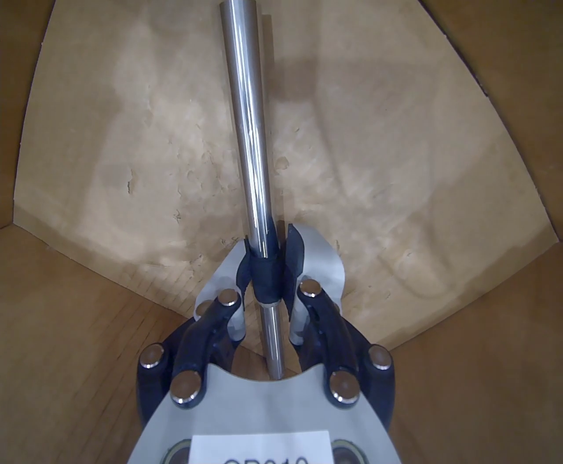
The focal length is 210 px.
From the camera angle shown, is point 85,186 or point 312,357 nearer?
point 312,357

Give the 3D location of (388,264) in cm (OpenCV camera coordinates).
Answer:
(7.6, 2.0, 14.0)

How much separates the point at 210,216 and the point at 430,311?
0.178 metres

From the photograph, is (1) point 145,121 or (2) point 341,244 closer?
(1) point 145,121

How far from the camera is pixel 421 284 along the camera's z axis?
0.148m

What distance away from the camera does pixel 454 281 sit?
147 mm

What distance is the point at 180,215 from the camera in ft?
0.413

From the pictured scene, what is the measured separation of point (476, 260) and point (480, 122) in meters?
0.091

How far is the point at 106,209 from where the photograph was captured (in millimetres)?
121

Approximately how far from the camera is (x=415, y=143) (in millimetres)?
102

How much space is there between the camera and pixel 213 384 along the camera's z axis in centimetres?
6.3

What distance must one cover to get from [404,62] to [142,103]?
0.123 meters

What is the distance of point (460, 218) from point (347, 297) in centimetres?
8.8

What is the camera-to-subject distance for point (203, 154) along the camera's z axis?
11.0 centimetres

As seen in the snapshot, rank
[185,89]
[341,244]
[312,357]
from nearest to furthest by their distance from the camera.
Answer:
[312,357]
[185,89]
[341,244]

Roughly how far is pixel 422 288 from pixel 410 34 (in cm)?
15.0

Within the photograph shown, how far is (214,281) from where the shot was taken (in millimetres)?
91

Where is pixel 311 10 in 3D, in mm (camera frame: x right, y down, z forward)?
(15, -92, 78)

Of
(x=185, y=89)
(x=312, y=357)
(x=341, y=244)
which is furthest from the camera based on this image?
(x=341, y=244)

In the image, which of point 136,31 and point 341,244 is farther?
point 341,244

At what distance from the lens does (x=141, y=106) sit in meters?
0.099

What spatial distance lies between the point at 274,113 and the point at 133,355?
0.157 metres

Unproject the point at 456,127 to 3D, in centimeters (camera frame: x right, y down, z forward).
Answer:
(9.0, -5.4, 9.7)
